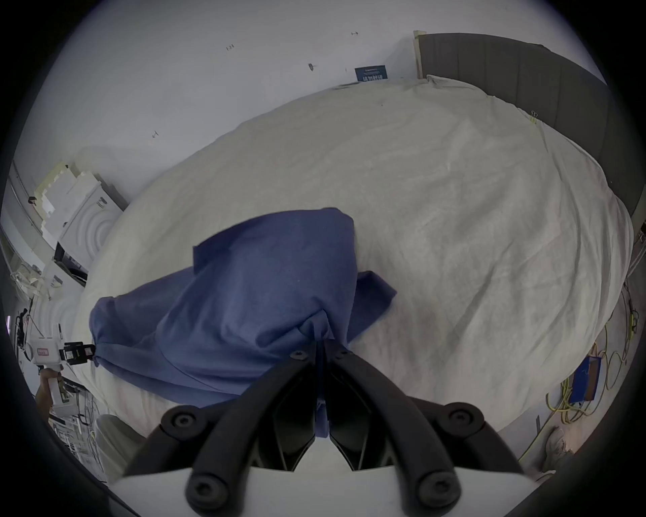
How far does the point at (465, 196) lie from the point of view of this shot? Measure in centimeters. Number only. 18.2
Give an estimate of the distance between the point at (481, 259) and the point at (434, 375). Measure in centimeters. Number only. 11.3
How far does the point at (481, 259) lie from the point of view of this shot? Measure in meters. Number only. 0.140
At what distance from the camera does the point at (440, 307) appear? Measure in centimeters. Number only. 13.3
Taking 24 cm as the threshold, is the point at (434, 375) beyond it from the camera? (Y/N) N.
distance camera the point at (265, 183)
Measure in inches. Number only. 11.5
